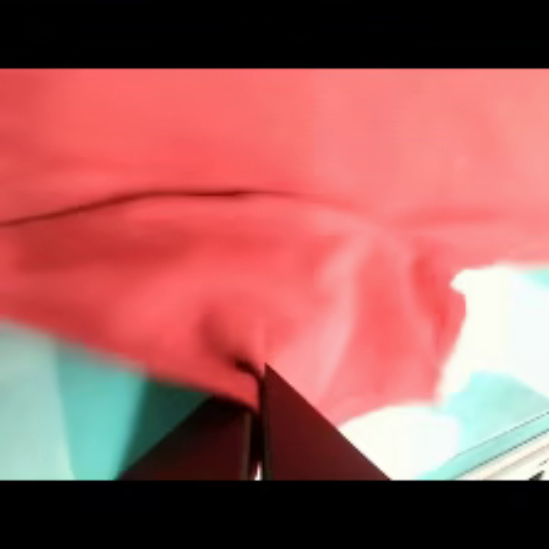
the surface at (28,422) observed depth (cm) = 20
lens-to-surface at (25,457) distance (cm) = 20
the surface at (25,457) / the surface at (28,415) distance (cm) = 2
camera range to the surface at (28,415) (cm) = 20
